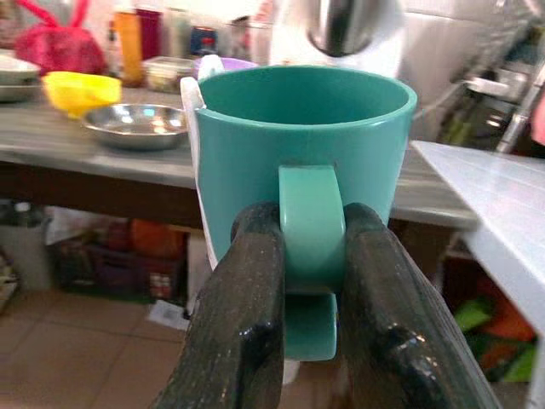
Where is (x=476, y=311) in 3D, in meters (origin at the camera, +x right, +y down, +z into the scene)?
(0.499, 0.275, 0.842)

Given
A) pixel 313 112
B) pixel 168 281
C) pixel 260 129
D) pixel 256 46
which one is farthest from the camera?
pixel 168 281

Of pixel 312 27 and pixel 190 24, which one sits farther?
pixel 190 24

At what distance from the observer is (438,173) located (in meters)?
0.55

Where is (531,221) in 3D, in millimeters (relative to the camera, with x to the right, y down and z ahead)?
(316, 28, 421)

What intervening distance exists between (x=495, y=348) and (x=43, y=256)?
1.30m

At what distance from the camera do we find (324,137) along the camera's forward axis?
88 mm

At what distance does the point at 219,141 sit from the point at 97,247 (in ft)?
3.72

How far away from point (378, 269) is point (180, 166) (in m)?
0.40

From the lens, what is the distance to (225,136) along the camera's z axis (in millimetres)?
96

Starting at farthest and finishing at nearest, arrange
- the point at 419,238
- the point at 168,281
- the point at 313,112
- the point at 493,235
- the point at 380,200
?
the point at 168,281 > the point at 419,238 > the point at 493,235 > the point at 313,112 > the point at 380,200

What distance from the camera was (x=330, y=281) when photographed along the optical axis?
0.251 feet

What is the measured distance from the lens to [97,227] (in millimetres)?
1121

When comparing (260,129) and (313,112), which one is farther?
(313,112)

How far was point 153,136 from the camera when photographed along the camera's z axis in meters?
0.45

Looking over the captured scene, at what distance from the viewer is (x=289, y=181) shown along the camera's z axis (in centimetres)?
8.7

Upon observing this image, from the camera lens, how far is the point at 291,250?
76 millimetres

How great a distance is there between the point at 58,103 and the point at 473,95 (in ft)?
2.90

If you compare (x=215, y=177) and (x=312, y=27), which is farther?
(x=312, y=27)

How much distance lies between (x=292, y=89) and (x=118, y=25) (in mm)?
756

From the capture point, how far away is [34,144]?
44.5cm

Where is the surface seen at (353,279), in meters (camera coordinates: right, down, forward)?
(0.016, 0.016, 0.068)

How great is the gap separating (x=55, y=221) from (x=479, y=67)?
1216mm
